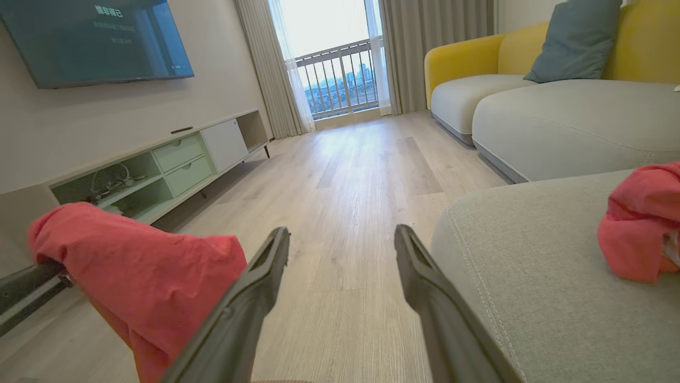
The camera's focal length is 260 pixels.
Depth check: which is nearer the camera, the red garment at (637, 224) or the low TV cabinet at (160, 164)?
red garment
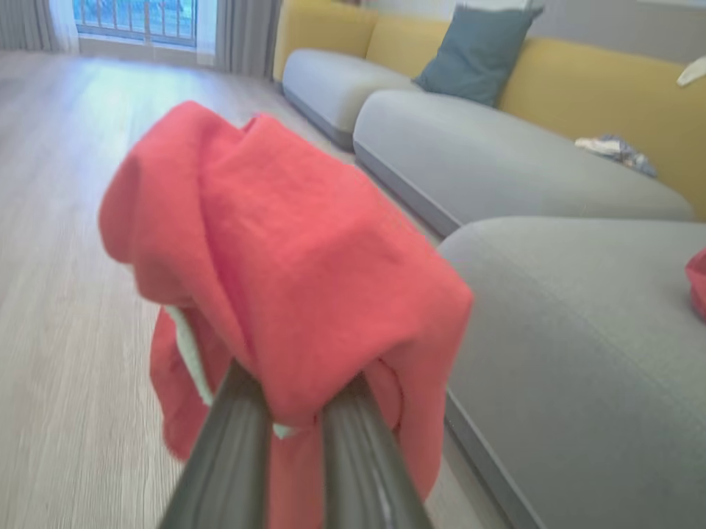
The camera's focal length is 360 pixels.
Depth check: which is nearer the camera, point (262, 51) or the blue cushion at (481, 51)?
blue cushion at (481, 51)
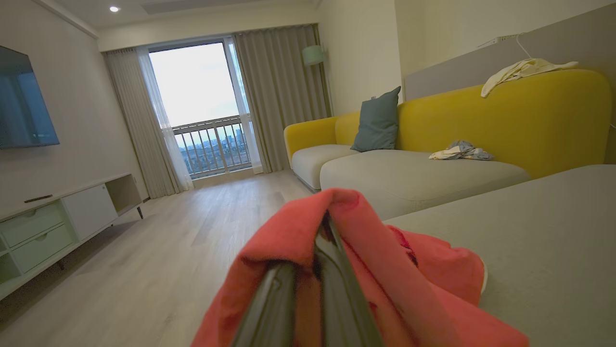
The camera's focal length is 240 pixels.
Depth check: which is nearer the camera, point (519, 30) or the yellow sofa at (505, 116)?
yellow sofa at (505, 116)
